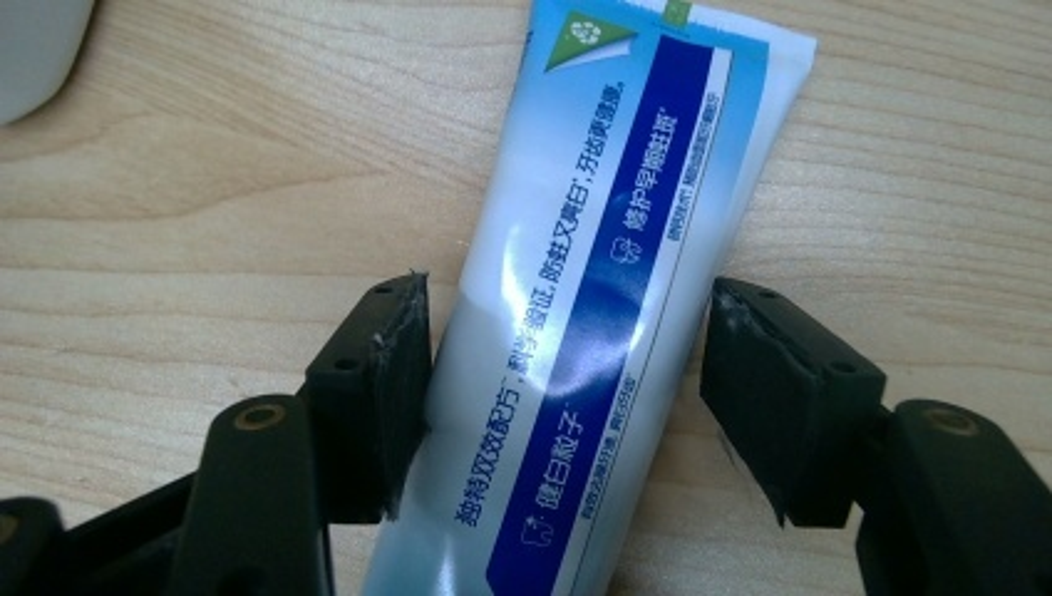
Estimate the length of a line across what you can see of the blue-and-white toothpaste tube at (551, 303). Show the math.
True size ≈ 4.1 cm
Edges: (462, 277), (691, 344)
Size in the image = sqrt((691 - 462)^2 + (344 - 277)^2) = 239 px
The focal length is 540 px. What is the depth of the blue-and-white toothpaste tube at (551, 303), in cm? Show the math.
Distance = focal length * true size / size in the image = 540 * 4.1 / 239 = 9.3 cm
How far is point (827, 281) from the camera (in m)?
0.11
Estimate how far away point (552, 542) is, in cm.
8.4
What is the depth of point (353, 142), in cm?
11.8
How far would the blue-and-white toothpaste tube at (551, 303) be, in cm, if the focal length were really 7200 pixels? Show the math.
Distance = focal length * true size / size in the image = 7200 * 4.1 / 239 = 123.5 cm
